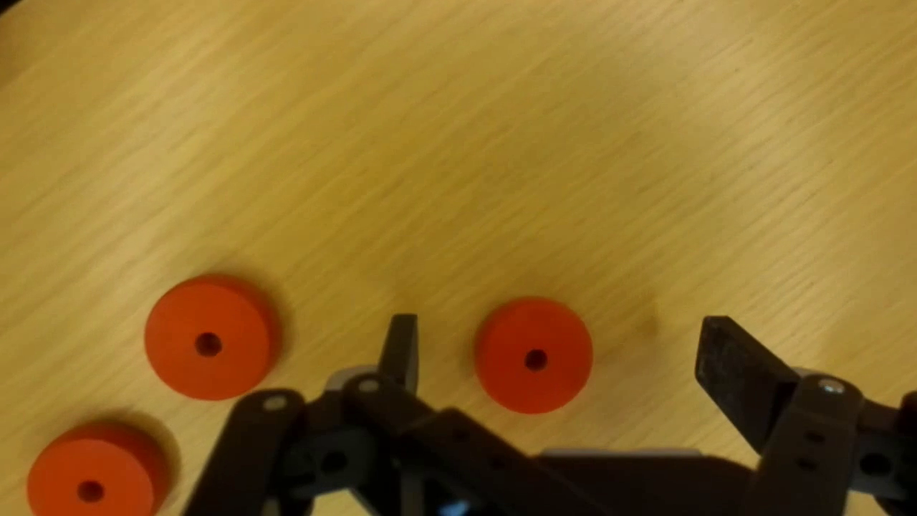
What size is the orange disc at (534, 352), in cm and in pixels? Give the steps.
Physical size ≈ 3.7 cm
Edge pixels: (534, 297), (534, 413)
Size in the image = 413 - 297 = 116 px
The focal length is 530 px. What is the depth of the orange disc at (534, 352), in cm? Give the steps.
Depth = focal length * physical size / size in the image = 530 * 3.7 / 116 = 16.9 cm
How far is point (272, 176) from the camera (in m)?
0.15
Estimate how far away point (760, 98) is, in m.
0.16
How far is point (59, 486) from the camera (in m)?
0.15
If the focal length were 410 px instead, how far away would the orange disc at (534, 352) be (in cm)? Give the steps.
Depth = focal length * physical size / size in the image = 410 * 3.7 / 116 = 13.1 cm
